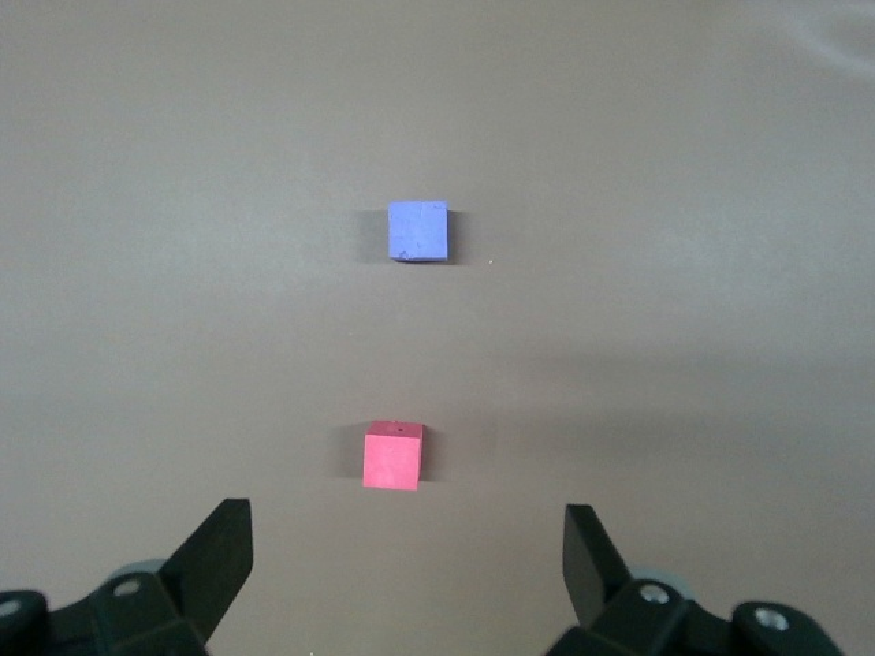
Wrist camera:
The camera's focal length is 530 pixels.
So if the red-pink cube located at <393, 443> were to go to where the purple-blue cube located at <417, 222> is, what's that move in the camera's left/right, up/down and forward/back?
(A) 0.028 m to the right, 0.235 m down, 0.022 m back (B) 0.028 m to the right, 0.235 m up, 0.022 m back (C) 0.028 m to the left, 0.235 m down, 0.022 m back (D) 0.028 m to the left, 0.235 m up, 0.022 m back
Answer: (B) 0.028 m to the right, 0.235 m up, 0.022 m back
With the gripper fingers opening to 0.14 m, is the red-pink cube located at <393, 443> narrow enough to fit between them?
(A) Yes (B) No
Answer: (A) Yes
